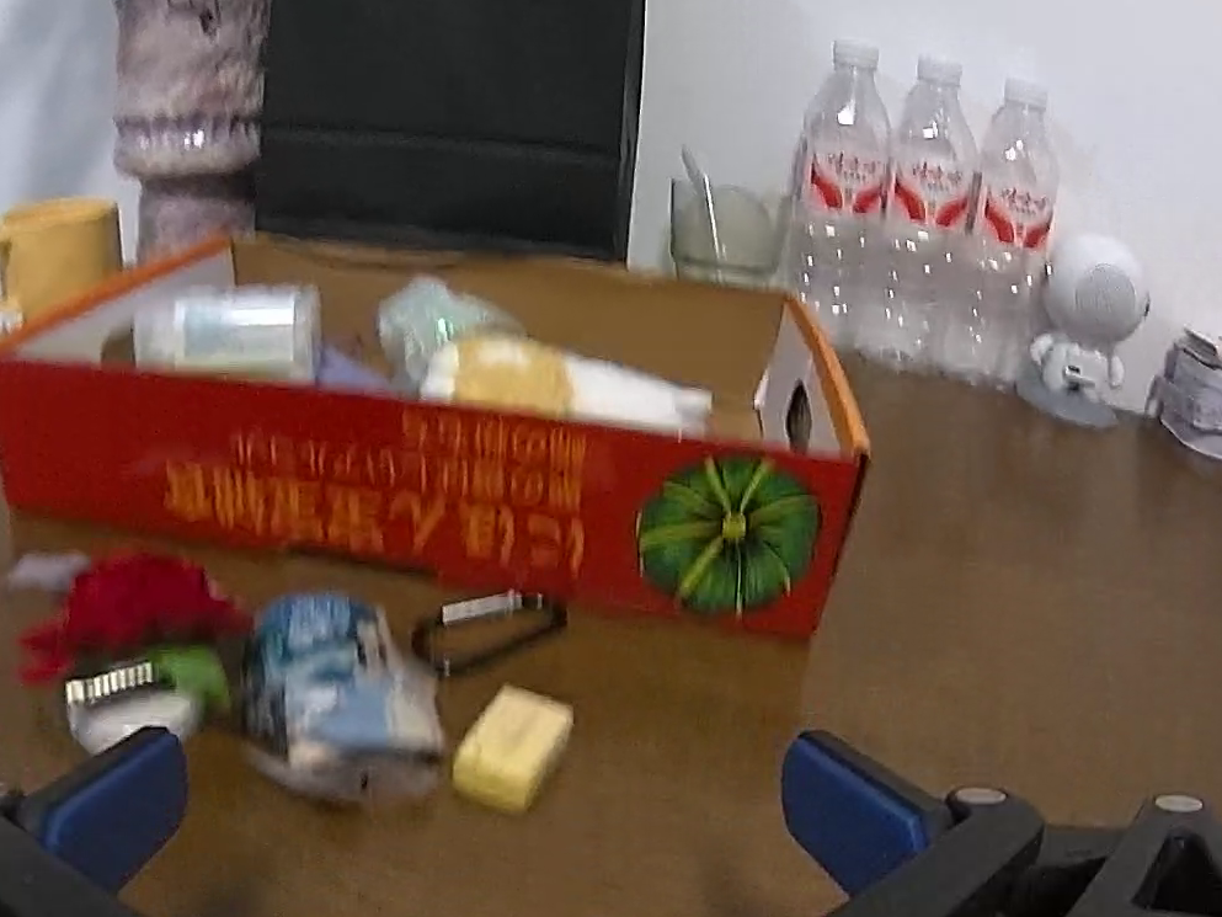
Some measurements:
Q: Horizontal direction for moving the red cardboard box at (727, 528) to the black carabiner at (495, 607)? (left/right)
A: left
Q: In the frame, is the yellow block at (508, 751) to the right or to the left of the red cardboard box at (727, 528)?
A: left
Q: Considering the gripper fingers open to 0.05 m, is the yellow block at (508, 751) narrow enough to fit between them? True or false?
A: true
Q: Horizontal direction for moving the yellow mug at (51, 251) to the yellow block at (508, 751)? (left/right)
A: right
Q: compared to the yellow block at (508, 751), is the yellow mug at (51, 251) closer to or farther from the camera?
A: farther
